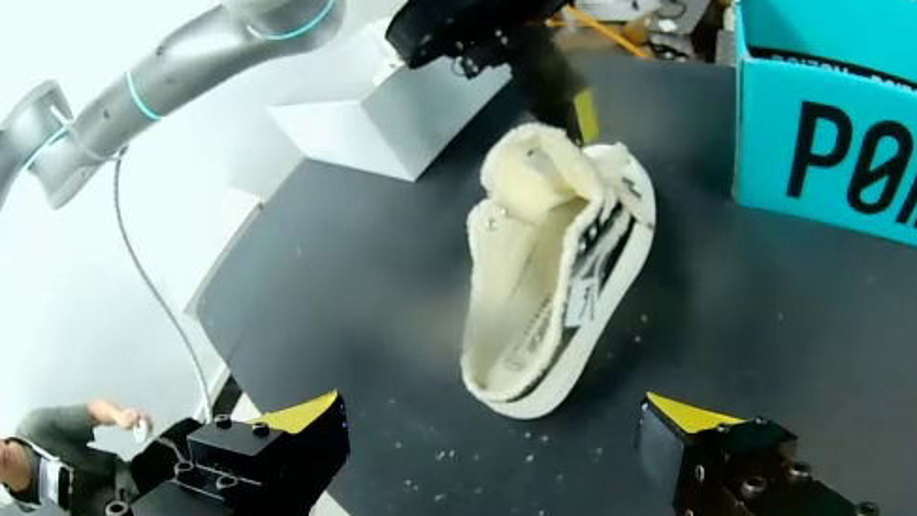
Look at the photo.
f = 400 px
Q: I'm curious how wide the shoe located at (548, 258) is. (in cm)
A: The real width of the shoe located at (548, 258) is roughly 12.6 cm.
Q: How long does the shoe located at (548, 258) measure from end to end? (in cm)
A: Along its longest axis, the shoe located at (548, 258) measures 19.9 cm.
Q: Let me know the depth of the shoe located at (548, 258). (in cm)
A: The depth of the shoe located at (548, 258) is 32.0 cm.
